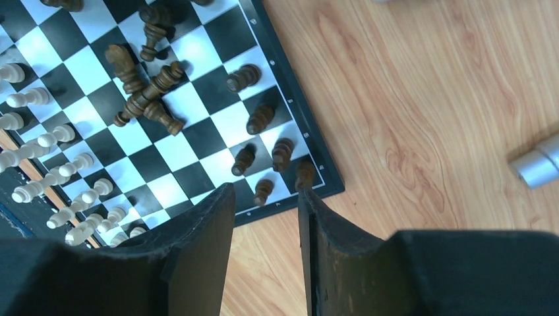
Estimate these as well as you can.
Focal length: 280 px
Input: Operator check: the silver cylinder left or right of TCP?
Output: Pretty sure it's right.
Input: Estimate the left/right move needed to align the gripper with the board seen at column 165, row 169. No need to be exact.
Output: For the board: 10 centimeters to the left.
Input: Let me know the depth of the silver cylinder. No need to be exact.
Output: It's 21 centimeters away.
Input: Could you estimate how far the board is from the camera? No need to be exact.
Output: The depth is 27 centimeters.
